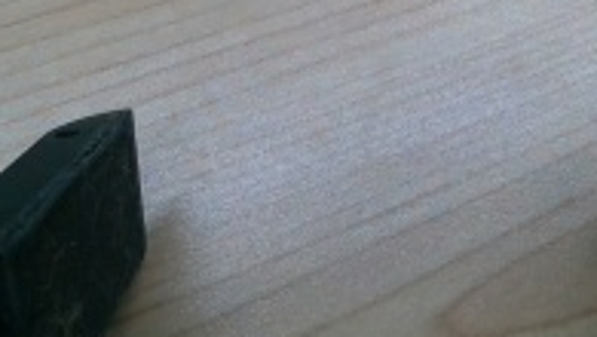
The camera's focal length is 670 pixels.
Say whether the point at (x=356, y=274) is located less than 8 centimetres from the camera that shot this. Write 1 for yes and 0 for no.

0

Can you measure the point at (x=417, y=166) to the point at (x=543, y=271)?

Approximately 3.3 centimetres.

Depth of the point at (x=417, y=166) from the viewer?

Approximately 14.3 centimetres.

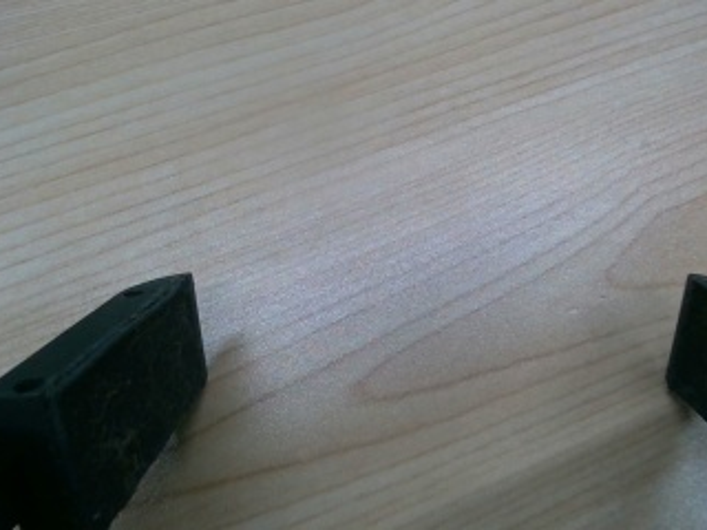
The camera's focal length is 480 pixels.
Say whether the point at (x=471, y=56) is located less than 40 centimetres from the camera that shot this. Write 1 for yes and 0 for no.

1

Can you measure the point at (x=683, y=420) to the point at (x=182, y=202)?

Approximately 15.5 centimetres.

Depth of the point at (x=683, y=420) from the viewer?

Approximately 12.1 centimetres.

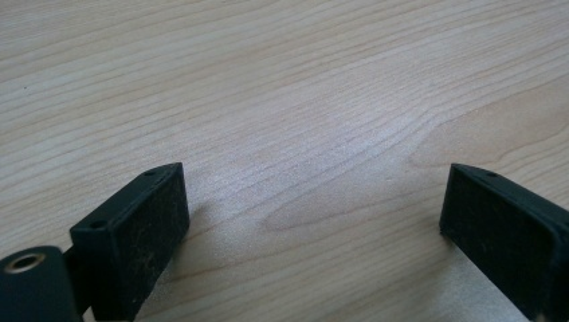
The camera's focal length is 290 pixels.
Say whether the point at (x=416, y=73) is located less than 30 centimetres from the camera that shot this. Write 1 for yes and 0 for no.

1

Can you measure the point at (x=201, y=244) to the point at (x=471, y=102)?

Approximately 16.1 centimetres.

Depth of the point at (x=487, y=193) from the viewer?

Approximately 8.1 centimetres.

